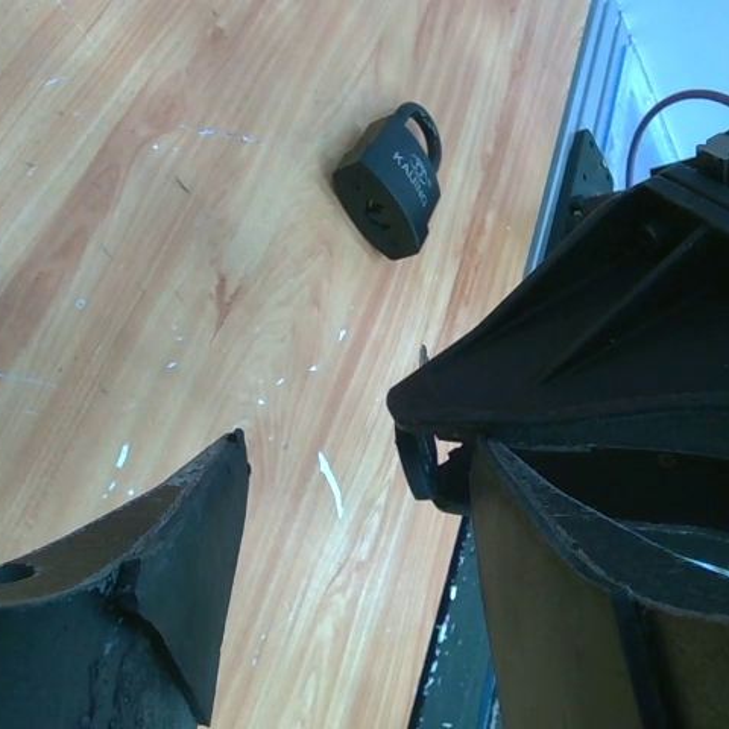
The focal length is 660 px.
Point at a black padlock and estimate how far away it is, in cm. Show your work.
Pixel: (388, 170)
Edges: (366, 131), (427, 222)
Span in the image = √((427 − 366)² + (222 − 131)²) = 110 px
True span ≈ 5.3 cm
Distance from the camera = focal length × true span ÷ span in the image = 660 × 5.3 ÷ 110 = 31.8 cm
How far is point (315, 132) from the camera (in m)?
0.314
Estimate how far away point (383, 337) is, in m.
0.344
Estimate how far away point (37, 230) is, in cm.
21.2
